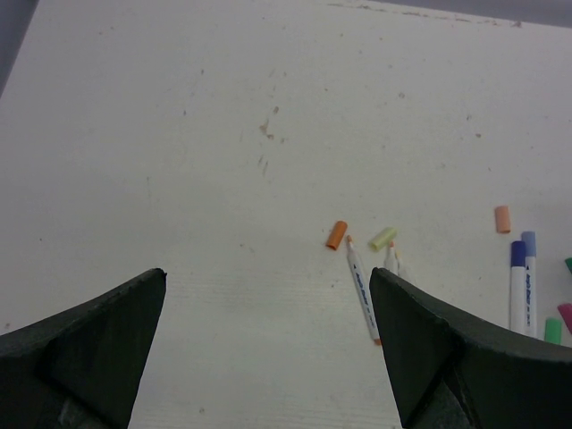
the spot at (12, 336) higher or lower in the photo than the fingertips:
Lower.
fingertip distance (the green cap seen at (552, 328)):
14.1 in.
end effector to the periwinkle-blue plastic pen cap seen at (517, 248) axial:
5.8 in.
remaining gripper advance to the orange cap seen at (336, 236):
5.7 in.
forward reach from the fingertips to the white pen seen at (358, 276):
4.3 in.
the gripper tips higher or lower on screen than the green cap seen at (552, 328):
Higher.
